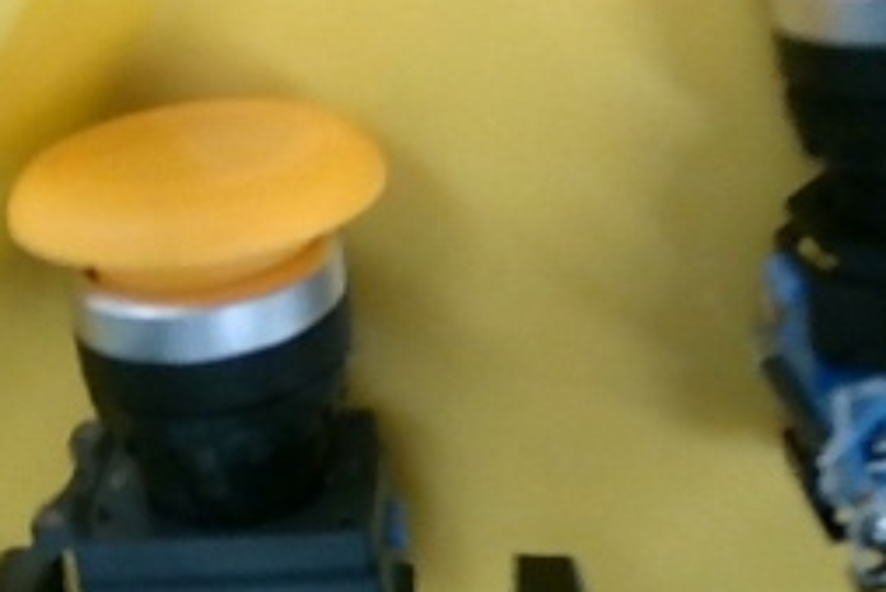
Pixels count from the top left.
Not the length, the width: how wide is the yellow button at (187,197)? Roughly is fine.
4 centimetres

